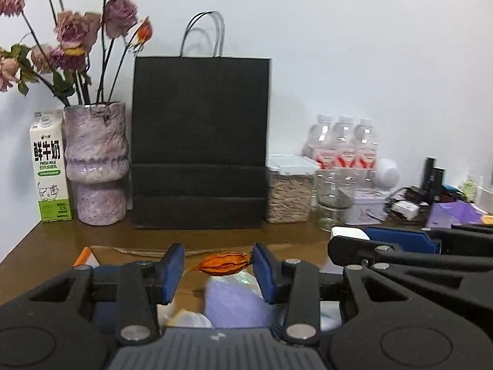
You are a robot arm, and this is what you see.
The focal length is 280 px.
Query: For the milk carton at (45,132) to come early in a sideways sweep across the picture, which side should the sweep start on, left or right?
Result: left
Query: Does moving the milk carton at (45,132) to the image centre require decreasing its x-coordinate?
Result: no
